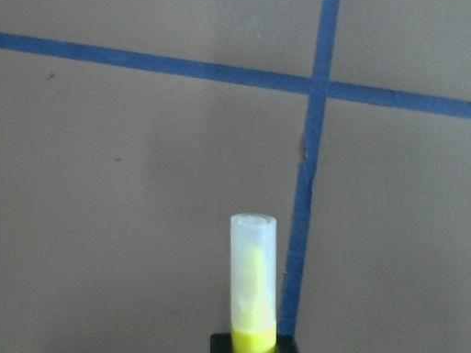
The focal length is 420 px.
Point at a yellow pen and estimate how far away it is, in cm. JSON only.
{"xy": [252, 289], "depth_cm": 13.7}
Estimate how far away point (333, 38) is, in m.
0.252
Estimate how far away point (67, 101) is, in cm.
25.4
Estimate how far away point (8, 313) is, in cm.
24.2
